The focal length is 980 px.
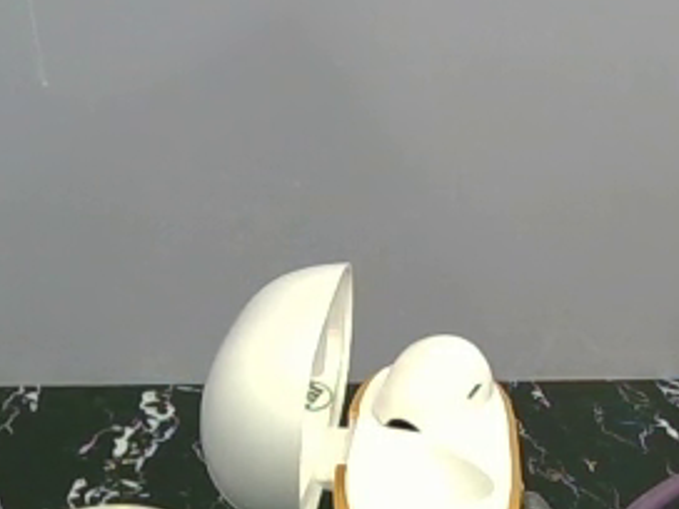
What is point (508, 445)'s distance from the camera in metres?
0.121

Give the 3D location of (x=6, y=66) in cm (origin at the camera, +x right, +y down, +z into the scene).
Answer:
(-21.5, -12.0, 67.7)

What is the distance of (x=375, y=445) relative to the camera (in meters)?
0.118

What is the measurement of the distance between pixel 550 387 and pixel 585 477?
0.137 metres

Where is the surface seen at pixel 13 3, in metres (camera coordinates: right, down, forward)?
(-0.205, -0.156, 0.663)

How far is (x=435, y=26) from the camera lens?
0.709 m

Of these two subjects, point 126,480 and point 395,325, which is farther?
point 395,325

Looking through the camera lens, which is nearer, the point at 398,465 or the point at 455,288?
the point at 398,465

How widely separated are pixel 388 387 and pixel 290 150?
23.99 inches

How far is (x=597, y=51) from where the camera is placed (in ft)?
2.409

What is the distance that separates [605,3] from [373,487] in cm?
67.1

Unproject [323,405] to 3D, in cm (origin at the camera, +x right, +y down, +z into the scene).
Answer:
(-0.2, 2.0, 12.6)

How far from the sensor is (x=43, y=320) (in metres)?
0.755

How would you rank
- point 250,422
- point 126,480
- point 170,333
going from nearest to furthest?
point 250,422 < point 126,480 < point 170,333

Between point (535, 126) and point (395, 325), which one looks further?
point (395, 325)

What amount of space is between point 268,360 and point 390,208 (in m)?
0.649

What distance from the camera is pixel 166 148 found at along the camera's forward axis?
0.715m

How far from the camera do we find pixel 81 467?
0.676 metres

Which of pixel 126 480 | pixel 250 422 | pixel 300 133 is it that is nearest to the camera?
pixel 250 422

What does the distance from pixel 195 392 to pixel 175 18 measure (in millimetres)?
283

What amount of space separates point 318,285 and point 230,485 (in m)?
0.030

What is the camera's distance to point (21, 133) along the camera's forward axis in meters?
0.697

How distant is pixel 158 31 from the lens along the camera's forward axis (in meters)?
0.682
